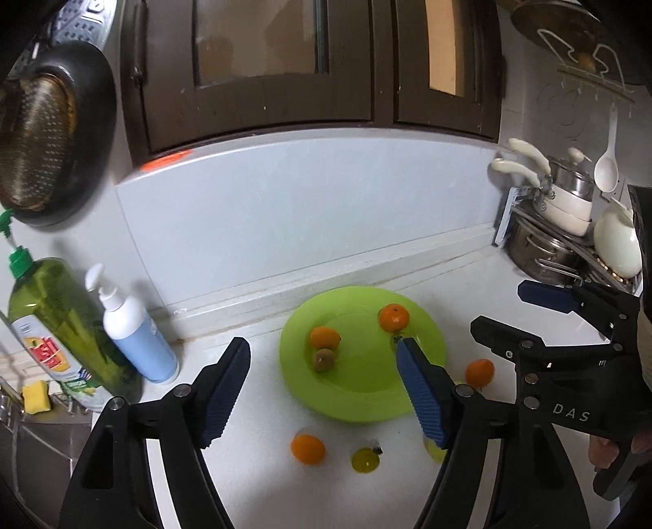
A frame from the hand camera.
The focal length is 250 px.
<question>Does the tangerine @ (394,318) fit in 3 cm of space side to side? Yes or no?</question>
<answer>No.</answer>
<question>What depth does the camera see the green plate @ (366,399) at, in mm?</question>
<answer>259 mm.</answer>
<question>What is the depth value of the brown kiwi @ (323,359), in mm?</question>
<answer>286 mm.</answer>
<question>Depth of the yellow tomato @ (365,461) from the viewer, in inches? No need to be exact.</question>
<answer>8 in.</answer>
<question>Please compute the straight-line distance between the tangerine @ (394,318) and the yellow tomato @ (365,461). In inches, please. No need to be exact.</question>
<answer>7 in.</answer>
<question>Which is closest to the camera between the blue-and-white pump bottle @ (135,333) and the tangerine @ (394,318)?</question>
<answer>The blue-and-white pump bottle.</answer>
